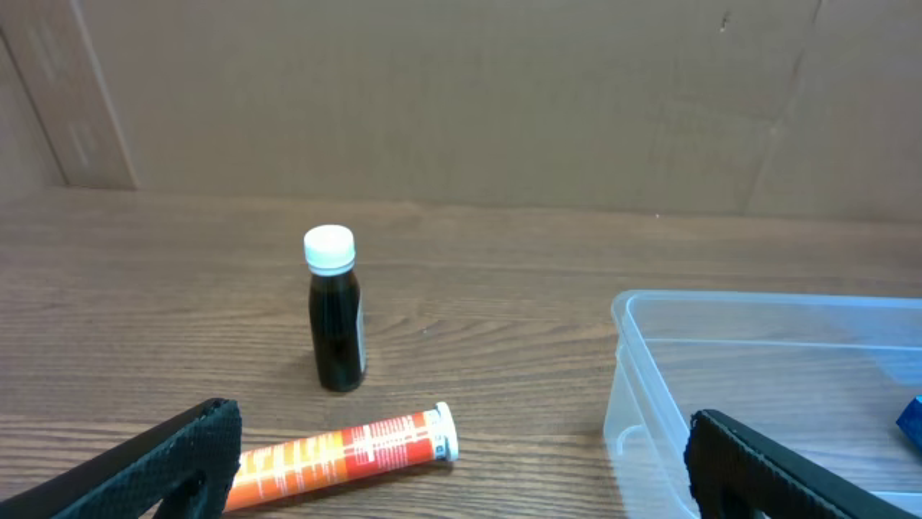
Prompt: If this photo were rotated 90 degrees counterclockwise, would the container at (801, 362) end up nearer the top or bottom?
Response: top

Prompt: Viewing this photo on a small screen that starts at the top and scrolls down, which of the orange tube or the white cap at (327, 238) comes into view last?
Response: the orange tube

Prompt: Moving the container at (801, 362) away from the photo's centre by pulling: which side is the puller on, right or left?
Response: right

